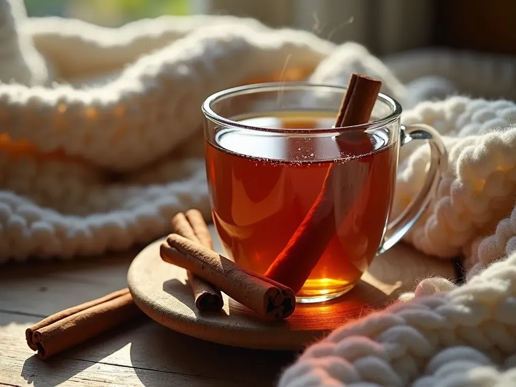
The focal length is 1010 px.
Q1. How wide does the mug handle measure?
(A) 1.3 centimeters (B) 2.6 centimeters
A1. B

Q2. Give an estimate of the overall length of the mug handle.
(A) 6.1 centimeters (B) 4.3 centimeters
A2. A

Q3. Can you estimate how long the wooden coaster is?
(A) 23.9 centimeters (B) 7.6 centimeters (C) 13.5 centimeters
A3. C

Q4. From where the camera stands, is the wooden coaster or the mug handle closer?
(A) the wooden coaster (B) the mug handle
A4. A

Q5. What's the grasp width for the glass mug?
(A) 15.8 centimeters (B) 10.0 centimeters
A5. B

